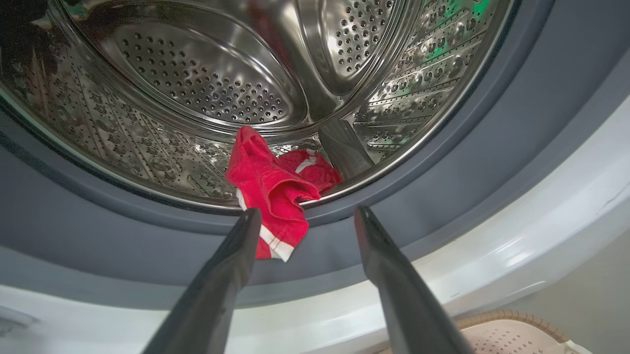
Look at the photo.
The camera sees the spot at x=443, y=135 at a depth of 17.4 centimetres.
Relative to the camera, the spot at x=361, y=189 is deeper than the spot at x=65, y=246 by 7.8 centimetres.
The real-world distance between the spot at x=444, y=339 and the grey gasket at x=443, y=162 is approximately 14.8 centimetres.
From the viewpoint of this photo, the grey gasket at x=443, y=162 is 17.4 centimetres away.
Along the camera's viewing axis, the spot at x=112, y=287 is 13.7 centimetres out.
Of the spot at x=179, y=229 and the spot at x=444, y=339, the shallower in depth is the spot at x=444, y=339.
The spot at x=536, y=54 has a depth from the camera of 11.5 centimetres.
